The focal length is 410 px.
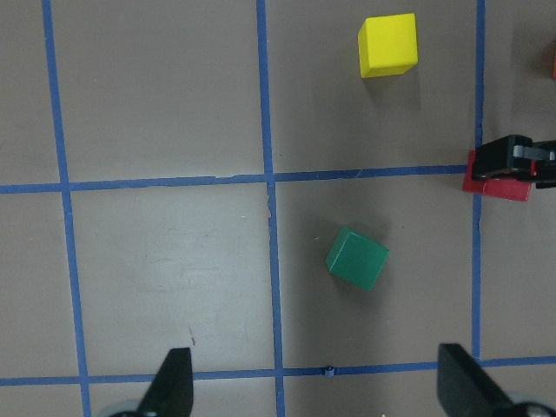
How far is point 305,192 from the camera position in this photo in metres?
0.480

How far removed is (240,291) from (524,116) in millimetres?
387

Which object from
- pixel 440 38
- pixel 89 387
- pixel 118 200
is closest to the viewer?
pixel 440 38

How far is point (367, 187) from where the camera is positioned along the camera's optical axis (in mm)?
477

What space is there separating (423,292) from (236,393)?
0.890 ft

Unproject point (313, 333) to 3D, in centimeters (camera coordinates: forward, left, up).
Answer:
(51.0, -3.5, -15.8)

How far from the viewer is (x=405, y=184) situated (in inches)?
18.68

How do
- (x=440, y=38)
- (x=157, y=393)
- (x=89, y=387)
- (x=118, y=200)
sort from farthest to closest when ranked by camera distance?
1. (x=89, y=387)
2. (x=118, y=200)
3. (x=440, y=38)
4. (x=157, y=393)

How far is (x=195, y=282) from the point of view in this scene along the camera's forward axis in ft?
1.638

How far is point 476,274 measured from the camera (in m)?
0.492

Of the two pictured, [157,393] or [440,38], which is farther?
[440,38]

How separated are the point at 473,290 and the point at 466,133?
19.0 cm

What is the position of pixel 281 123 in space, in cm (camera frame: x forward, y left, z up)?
(46.9, 0.4, 9.6)

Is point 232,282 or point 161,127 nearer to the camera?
point 161,127

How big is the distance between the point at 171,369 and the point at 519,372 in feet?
1.766

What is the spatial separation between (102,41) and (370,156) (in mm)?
330

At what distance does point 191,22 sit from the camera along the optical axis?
1.475 feet

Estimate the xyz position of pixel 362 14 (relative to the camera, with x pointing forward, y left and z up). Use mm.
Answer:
(451, -86, 215)

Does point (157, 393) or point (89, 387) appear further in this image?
point (89, 387)

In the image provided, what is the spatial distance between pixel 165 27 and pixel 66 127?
162mm

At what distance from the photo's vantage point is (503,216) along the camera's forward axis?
0.476 meters

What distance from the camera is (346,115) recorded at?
0.465 metres

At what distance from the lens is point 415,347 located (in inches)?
20.09
